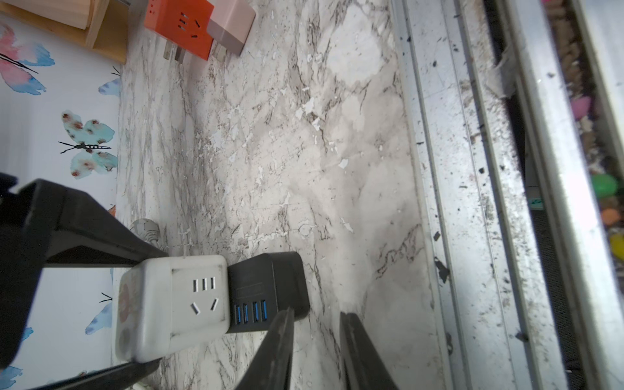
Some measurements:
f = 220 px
Question: What lateral correction lines the TCP up with the white cube socket?
Answer: left: 0.092m

Question: How far does the hand need to go straight ahead to be even with the white cube socket?
Answer: 0.038m

